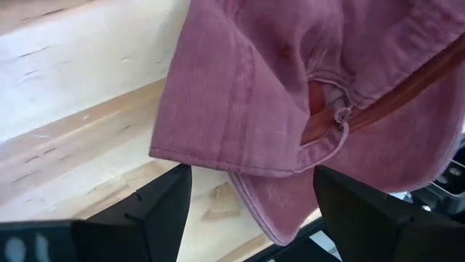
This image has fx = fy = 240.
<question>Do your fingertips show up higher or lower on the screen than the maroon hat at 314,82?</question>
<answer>Lower.</answer>
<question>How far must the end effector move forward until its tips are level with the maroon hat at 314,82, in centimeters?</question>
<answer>About 6.7 centimeters.</answer>
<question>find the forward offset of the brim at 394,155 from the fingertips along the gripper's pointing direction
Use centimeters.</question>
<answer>About 6.3 centimeters.</answer>
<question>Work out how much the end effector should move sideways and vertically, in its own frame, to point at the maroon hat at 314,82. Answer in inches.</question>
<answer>Right 1.7 inches, up 1.3 inches.</answer>
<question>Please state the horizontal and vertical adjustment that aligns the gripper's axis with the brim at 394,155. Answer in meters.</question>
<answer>Right 0.110 meters, down 0.020 meters.</answer>
